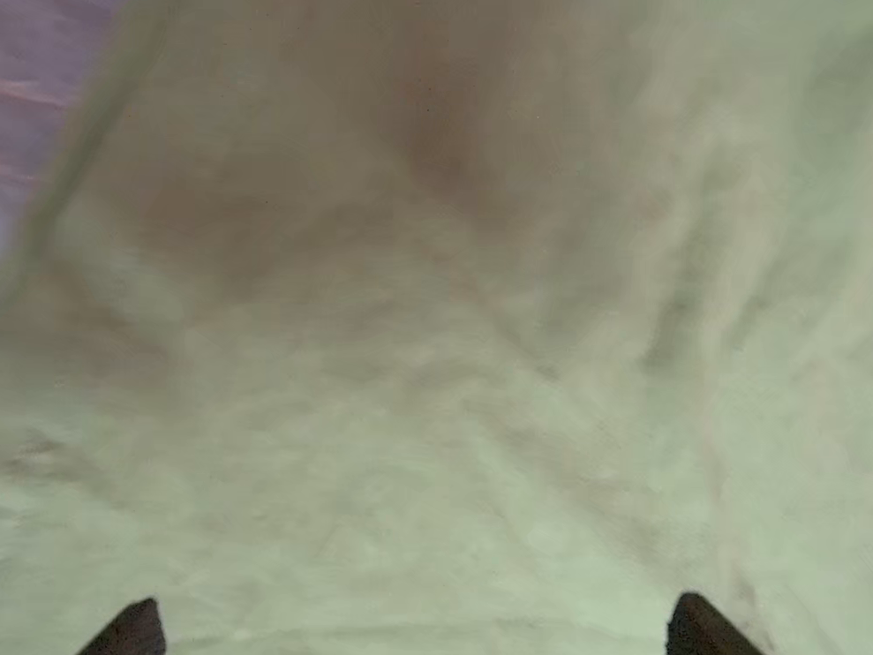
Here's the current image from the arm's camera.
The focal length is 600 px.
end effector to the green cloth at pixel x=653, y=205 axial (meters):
0.098
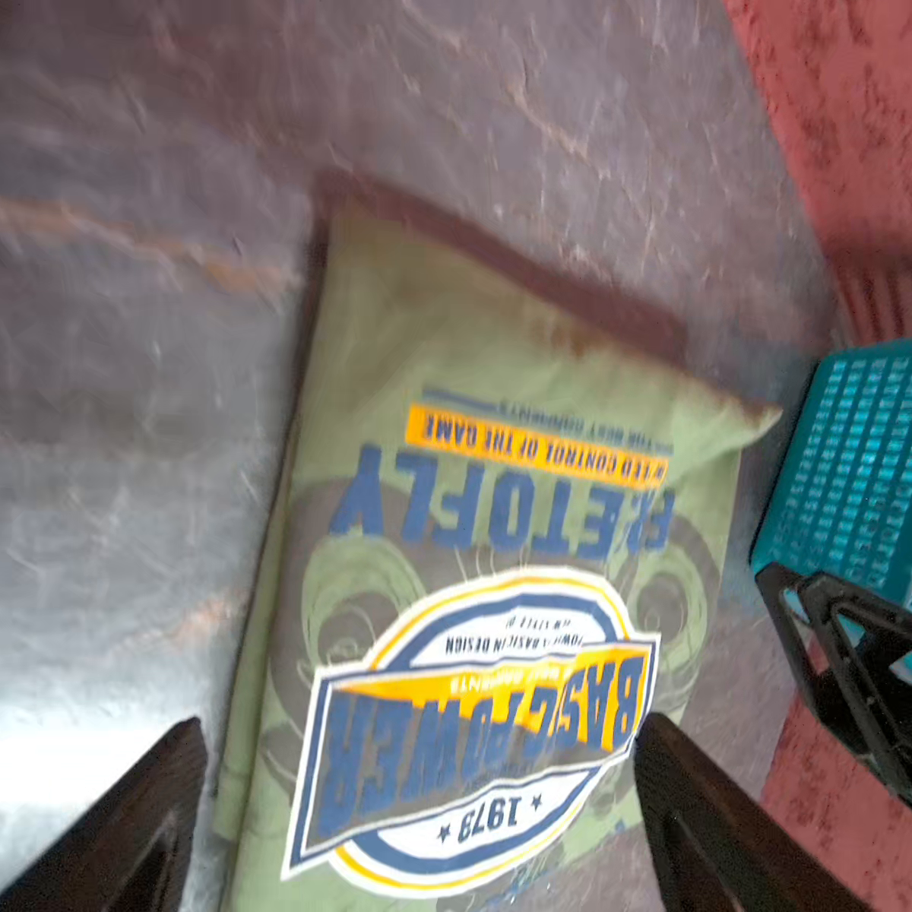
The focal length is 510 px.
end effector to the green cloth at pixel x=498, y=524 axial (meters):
0.099
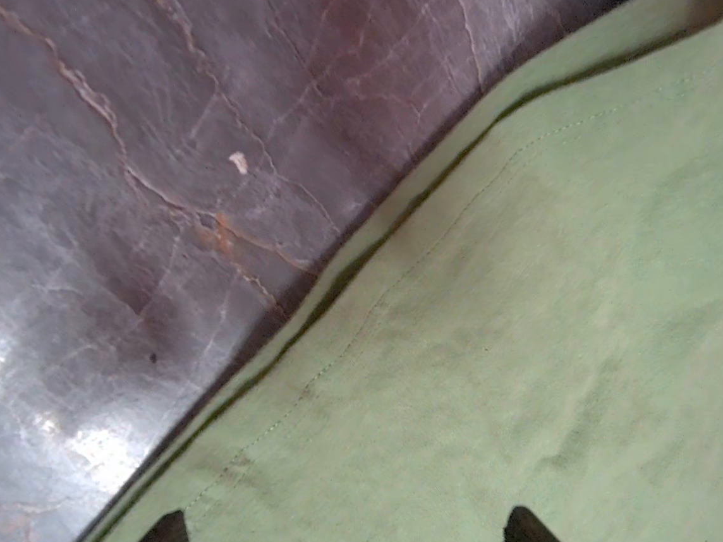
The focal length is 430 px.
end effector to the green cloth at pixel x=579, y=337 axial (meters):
0.096
